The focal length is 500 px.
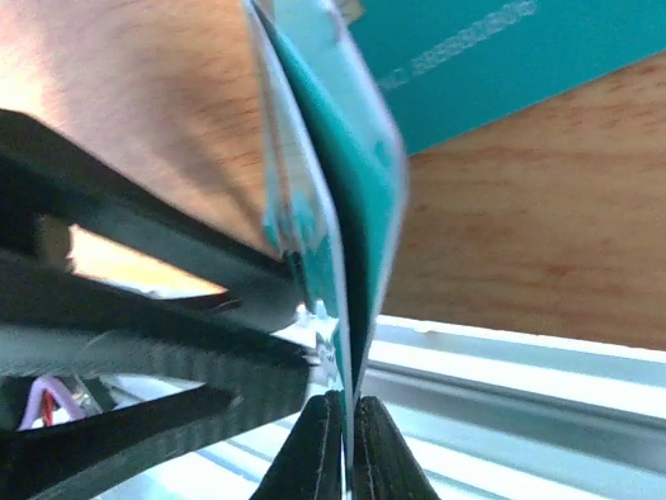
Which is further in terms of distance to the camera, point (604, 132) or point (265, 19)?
point (265, 19)

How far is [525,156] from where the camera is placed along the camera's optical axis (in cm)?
7.3

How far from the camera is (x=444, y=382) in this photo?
0.433ft

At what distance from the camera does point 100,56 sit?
0.128m

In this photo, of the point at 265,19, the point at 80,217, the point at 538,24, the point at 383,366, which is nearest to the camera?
the point at 538,24

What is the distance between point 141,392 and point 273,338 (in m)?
0.221

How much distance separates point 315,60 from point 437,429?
0.319 feet

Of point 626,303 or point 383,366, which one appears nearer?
point 626,303

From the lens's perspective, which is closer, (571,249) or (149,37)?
(571,249)

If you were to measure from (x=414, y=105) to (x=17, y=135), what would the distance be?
0.083 m

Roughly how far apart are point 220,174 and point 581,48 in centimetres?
8.6

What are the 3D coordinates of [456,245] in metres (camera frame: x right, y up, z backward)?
(0.022, 0.001, -0.091)

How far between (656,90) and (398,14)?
36 mm

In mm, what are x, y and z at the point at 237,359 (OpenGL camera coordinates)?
(-17, -20, -91)

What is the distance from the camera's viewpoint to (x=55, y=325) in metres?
0.074

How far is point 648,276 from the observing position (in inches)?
2.82

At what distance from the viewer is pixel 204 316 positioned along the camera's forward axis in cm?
9.2

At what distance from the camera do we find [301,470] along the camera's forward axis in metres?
0.066

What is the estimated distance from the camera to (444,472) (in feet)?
0.429

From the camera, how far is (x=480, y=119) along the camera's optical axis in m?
0.074

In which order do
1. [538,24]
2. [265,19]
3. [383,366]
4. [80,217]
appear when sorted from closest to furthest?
[538,24] → [265,19] → [80,217] → [383,366]

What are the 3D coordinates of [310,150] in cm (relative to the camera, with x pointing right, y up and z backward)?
(-0.4, 1.8, -8.9)

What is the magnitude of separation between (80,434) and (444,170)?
0.086 meters
